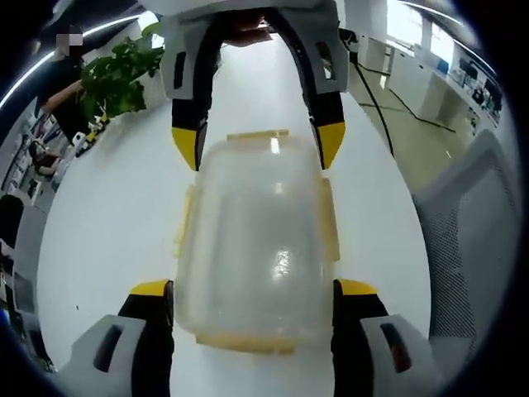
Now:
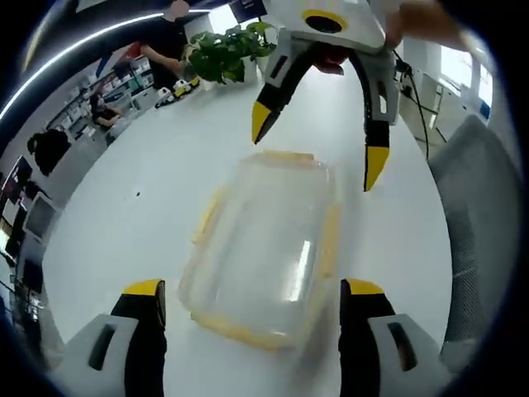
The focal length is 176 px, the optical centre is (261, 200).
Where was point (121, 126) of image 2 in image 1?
[61, 173]
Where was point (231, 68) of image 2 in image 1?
[125, 98]
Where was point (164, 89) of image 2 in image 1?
[77, 135]
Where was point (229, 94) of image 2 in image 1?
[132, 132]
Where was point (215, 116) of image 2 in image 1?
[113, 181]
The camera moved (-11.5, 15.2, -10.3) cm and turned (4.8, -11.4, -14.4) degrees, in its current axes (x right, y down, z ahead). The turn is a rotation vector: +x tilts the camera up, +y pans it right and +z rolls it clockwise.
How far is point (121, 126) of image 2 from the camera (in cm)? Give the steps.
In image 1: (61, 173)
Lens distortion: too large to triangulate
Depth by eye: about 138.8 cm
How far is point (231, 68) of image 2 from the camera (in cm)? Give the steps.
In image 1: (125, 98)
Lens distortion: too large to triangulate
Depth by eye: about 49.1 cm
